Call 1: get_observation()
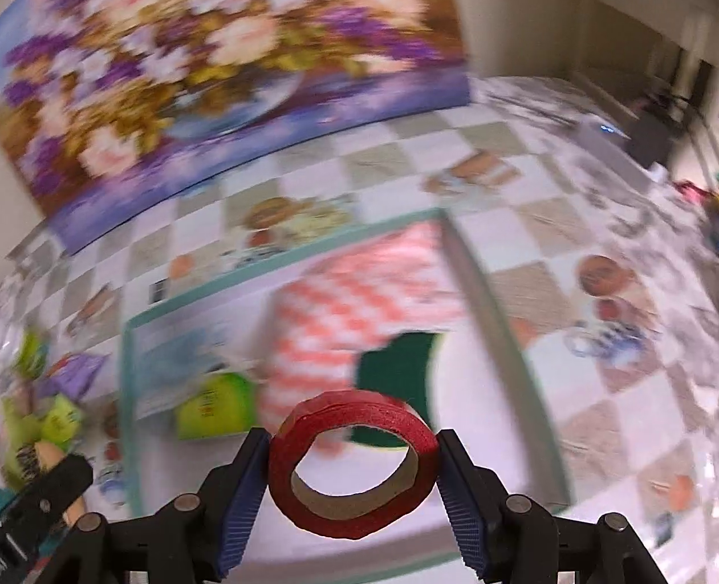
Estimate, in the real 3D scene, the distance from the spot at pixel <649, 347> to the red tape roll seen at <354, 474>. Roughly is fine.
Just about 25 centimeters.
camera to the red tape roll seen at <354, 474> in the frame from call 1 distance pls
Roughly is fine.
Roughly 20 centimeters from the viewpoint.
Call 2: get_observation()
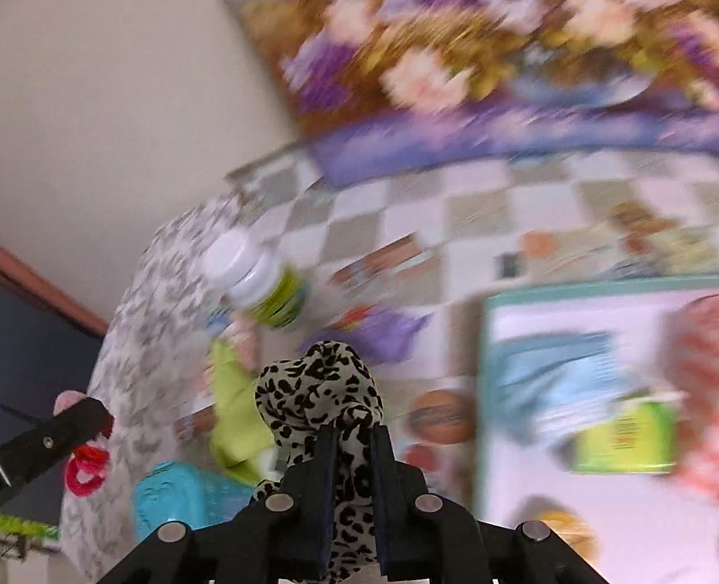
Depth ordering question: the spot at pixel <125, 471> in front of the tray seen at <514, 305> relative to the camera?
No
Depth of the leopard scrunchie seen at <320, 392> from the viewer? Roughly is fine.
Around 13 centimeters.
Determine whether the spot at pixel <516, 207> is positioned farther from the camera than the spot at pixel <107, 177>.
No
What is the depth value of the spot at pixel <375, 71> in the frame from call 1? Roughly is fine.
It's about 34 centimeters away.
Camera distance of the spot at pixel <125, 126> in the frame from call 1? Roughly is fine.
The camera is 31 centimeters from the spot at pixel <125, 126> in the frame from call 1.
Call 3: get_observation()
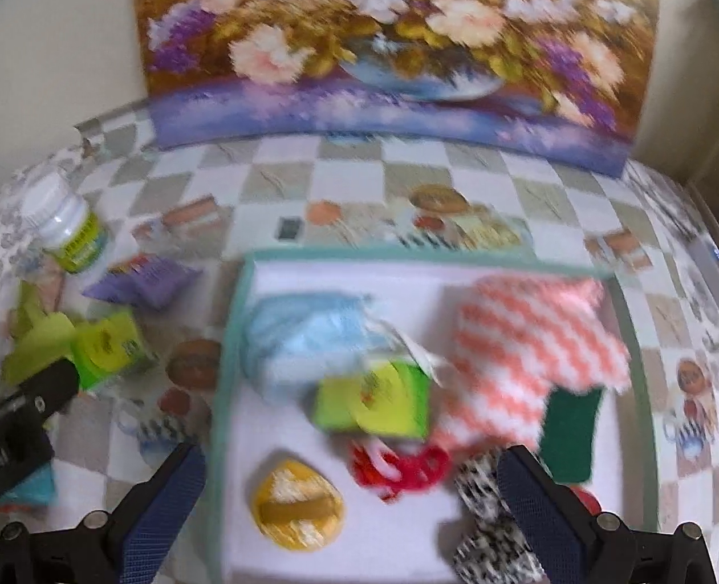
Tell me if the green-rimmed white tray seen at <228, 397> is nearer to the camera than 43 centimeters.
Yes
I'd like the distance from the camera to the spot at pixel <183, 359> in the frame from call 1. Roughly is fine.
Estimated at 23 centimeters.
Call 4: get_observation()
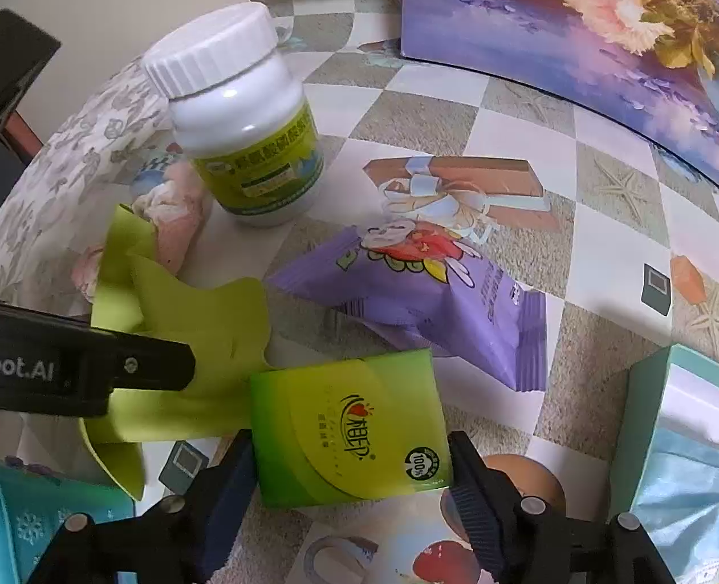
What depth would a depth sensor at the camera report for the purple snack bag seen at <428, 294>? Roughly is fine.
10 centimeters.
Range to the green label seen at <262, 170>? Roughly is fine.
Approximately 13 centimeters.
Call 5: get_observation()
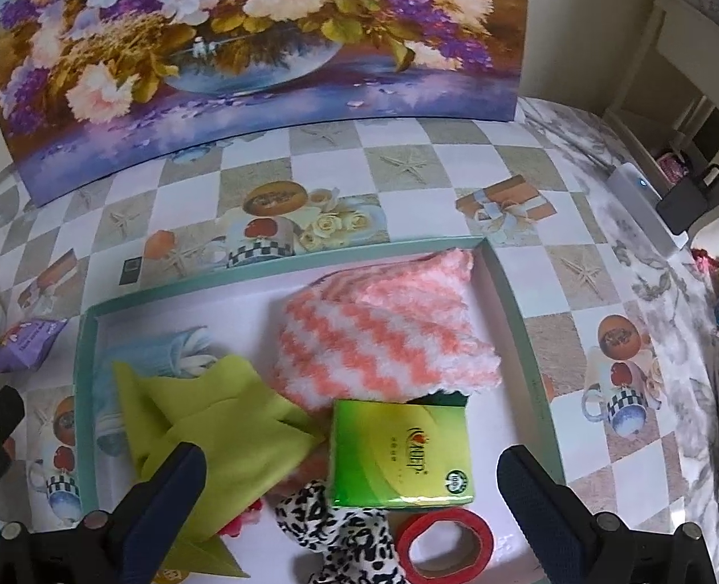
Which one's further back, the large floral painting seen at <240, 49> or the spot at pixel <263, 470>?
It's the large floral painting seen at <240, 49>.
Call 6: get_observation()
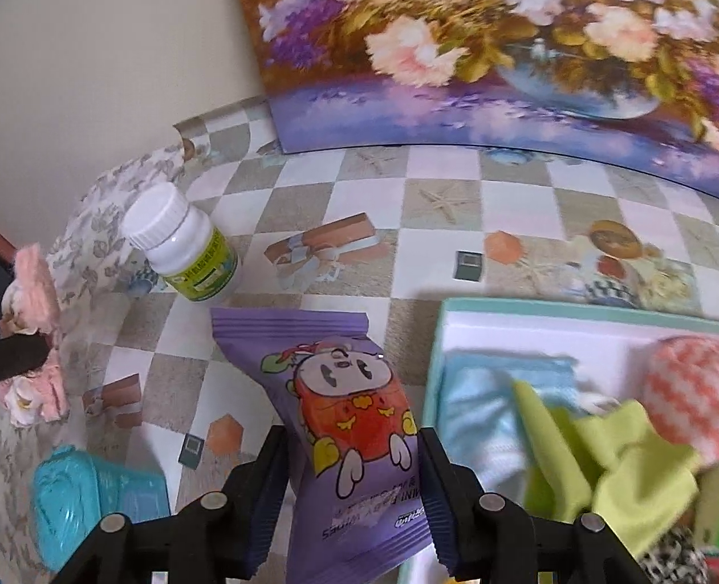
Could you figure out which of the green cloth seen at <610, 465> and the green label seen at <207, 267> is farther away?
The green label.
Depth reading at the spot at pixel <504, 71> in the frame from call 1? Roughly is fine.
43 centimeters, roughly.
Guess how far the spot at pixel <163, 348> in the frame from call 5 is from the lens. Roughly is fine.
Estimated at 18 centimeters.
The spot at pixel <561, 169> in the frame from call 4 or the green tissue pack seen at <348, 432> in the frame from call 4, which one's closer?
Should be the green tissue pack seen at <348, 432> in the frame from call 4.
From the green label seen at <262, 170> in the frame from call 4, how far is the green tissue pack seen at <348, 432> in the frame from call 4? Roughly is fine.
~10 centimeters
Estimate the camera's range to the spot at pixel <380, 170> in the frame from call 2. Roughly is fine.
Close to 39 centimeters.
